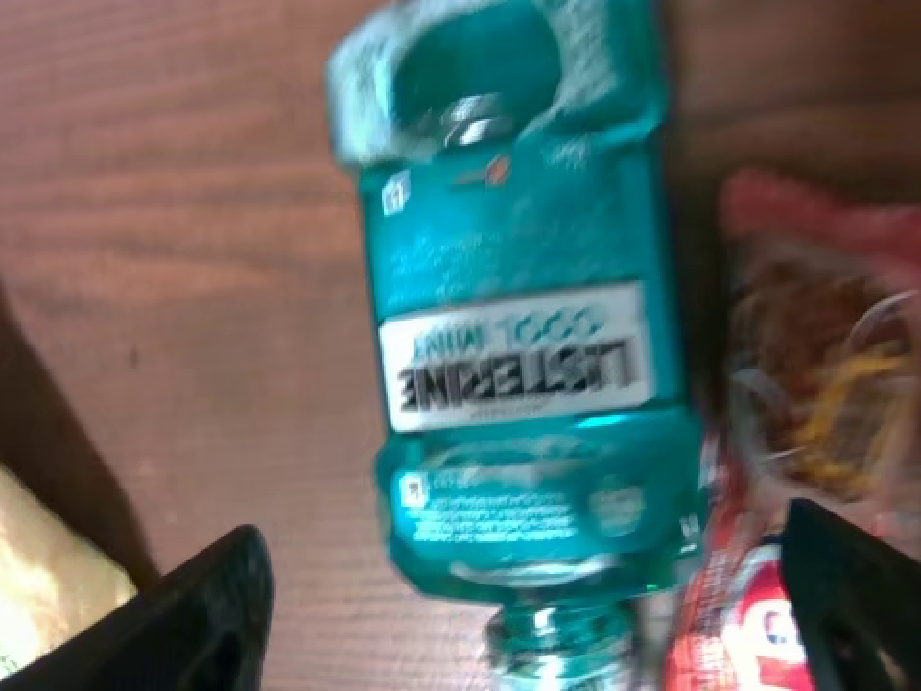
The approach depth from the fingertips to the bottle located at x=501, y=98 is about 6.4 centimetres.
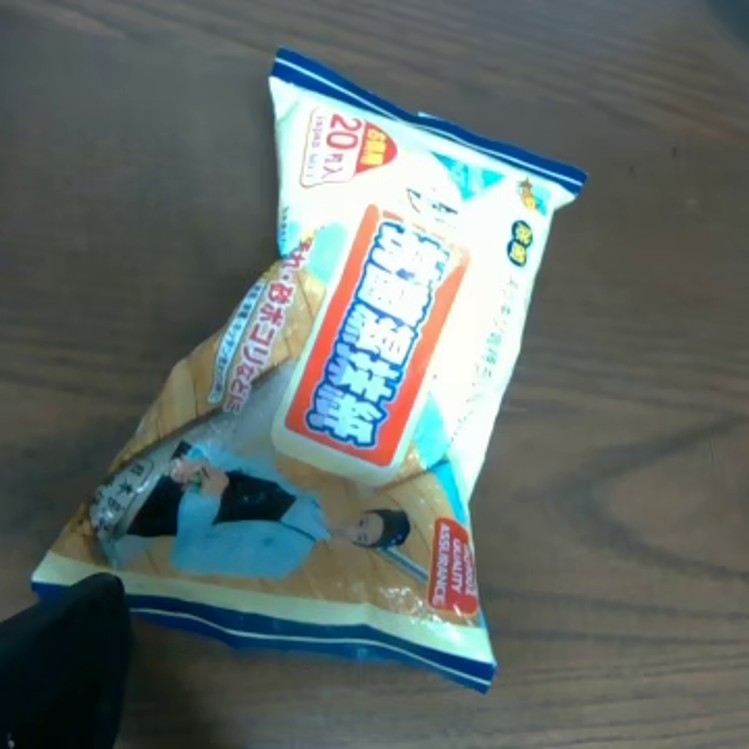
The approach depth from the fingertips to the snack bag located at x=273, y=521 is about 9.3 centimetres.
